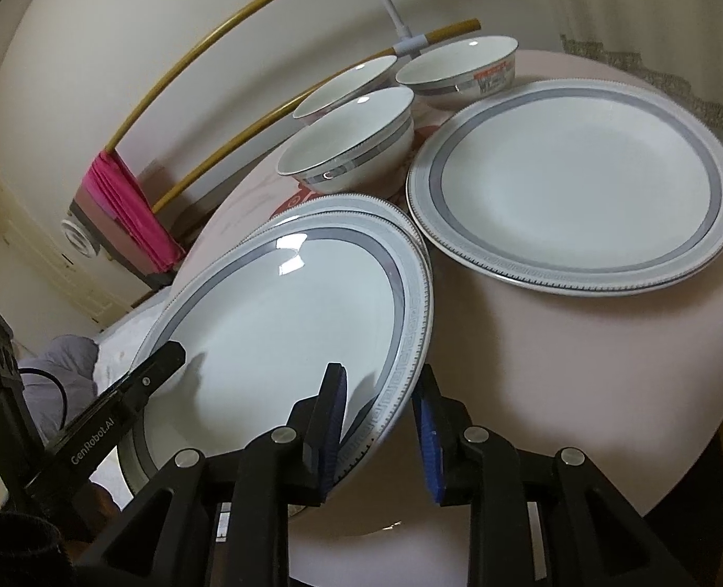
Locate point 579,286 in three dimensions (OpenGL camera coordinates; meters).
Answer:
(0.077, 0.002, -0.096)

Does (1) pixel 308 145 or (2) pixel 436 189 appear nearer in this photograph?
(2) pixel 436 189

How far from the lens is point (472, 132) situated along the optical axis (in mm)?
194

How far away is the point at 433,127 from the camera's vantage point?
27.2cm

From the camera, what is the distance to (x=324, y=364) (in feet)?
0.52

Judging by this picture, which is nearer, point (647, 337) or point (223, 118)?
point (647, 337)

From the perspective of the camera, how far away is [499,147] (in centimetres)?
18.6

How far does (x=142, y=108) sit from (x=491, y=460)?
1685 mm

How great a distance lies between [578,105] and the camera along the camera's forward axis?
0.535 ft

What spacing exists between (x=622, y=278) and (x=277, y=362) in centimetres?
17.0

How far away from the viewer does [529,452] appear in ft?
0.23

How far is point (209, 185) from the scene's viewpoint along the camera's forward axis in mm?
1719

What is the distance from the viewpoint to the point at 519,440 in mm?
105

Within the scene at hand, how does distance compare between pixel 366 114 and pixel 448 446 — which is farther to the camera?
pixel 366 114

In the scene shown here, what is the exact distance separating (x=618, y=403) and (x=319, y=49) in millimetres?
1616

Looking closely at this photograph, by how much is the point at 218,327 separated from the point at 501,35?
5.621 ft

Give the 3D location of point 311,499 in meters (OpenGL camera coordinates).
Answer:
(-0.012, -0.048, -0.064)

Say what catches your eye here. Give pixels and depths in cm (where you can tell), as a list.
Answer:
- grey band (288, 323)
- round pink table (566, 375): 11.0 cm
